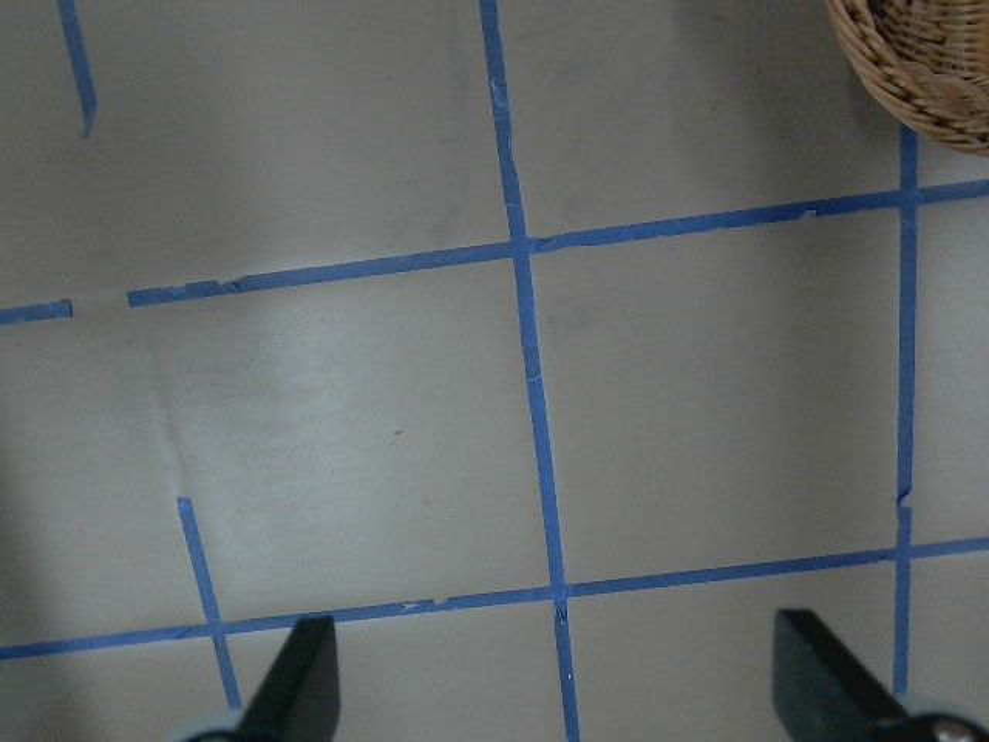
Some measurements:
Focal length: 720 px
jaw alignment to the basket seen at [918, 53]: 8.7 inches to the right, 8.2 inches up
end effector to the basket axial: 10.4 inches
